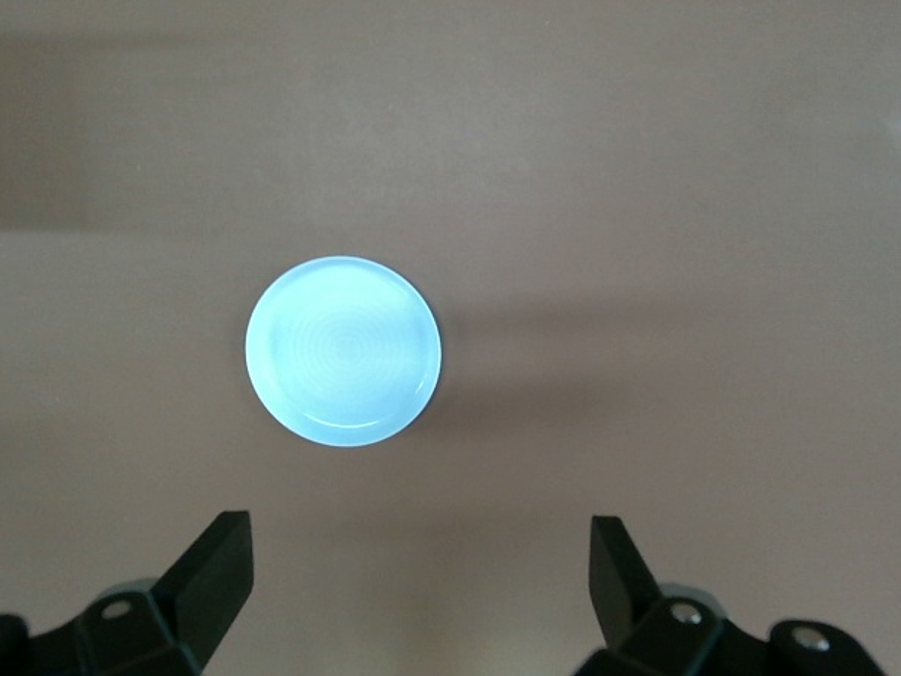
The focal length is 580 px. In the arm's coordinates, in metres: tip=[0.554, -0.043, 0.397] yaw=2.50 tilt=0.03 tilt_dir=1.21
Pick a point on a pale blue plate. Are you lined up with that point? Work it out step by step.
Pale blue plate: at (343, 340)
Spot straight below the gripper: (446, 322)
Offset right in the picture ≈ -0.099 m
Offset up in the picture ≈ -0.016 m
Picture right, in the arm's axes = (cos(yaw), sin(yaw)) = (cos(2.50), sin(2.50)) = (-0.801, 0.598)
Picture up, in the arm's axes = (-sin(yaw), cos(yaw)) = (-0.598, -0.801)
Move = offset right × picture right + offset up × picture up = -0.099 × (-0.801, 0.598) + (-0.016) × (-0.598, -0.801) = (0.089, -0.046) m
Target = tip + move = (0.554, -0.043) + (0.089, -0.046) = (0.643, -0.089) m
Distance to move = √(0.089² + (-0.046)²) = 0.100 m
Lined up (within 0.02 m)? 0.100 ≥ 0.02, so no
